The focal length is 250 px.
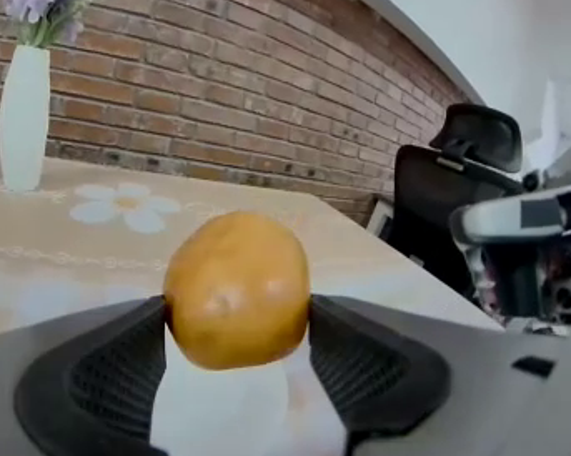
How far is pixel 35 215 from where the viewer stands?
0.752ft

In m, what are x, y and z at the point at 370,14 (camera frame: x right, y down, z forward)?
(0.355, -0.769, 0.725)

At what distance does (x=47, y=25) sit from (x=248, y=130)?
594 millimetres

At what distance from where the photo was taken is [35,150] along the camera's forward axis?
243mm

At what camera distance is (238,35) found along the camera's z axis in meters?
0.56

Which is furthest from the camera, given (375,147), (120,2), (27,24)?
(375,147)

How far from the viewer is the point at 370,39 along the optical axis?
779 mm

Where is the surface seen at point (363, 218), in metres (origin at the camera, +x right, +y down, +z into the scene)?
(0.390, -0.039, 1.266)

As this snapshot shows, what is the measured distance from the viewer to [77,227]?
252 millimetres

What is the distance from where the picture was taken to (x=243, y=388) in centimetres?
17.3

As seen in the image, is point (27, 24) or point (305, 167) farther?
point (305, 167)

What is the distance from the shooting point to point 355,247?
0.51 meters

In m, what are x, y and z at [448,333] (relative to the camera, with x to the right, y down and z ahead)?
(0.043, 0.029, 0.062)

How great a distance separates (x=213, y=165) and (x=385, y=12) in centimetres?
81.1

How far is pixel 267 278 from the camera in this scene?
0.09 meters

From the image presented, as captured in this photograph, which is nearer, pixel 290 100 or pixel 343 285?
pixel 343 285

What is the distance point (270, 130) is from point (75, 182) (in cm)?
58.3

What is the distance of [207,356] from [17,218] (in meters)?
0.32

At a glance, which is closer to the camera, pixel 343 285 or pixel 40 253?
pixel 40 253

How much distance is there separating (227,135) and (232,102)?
10.1cm

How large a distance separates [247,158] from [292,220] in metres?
0.34

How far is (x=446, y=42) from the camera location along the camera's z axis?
2.734 ft

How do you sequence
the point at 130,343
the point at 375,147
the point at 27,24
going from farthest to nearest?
the point at 375,147, the point at 27,24, the point at 130,343
